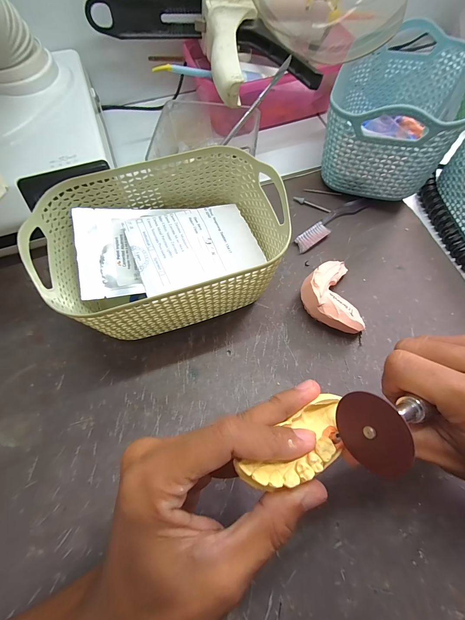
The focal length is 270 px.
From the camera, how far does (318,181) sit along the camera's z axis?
12.29 inches

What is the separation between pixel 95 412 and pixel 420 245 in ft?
1.140

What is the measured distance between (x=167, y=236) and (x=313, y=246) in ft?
0.484

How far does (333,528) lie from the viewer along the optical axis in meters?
0.193

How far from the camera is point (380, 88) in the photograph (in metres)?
0.328

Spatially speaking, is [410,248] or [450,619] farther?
[410,248]

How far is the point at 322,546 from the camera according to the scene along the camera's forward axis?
7.44 inches

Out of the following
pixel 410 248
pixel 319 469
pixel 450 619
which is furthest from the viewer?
pixel 410 248

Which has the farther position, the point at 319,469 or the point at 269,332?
the point at 269,332

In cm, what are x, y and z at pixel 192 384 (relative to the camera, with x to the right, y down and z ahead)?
(-3.4, 6.2, 22.8)

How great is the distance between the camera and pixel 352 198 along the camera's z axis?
0.987 feet

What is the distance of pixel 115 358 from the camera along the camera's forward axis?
0.768ft

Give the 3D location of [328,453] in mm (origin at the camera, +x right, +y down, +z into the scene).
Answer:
(45, 67, 127)

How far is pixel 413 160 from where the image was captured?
240 millimetres

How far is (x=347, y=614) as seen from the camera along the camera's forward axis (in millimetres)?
175

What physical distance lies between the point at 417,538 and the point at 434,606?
0.036 m

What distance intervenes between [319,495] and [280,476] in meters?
0.020

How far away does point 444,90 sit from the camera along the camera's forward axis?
0.297 m

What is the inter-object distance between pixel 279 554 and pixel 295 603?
0.027 metres

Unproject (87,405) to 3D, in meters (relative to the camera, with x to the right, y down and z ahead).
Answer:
(-0.117, 0.077, 0.219)

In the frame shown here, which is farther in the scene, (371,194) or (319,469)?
(371,194)

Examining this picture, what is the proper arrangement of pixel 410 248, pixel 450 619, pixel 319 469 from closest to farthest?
pixel 319 469 → pixel 450 619 → pixel 410 248

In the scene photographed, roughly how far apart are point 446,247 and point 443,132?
0.376ft
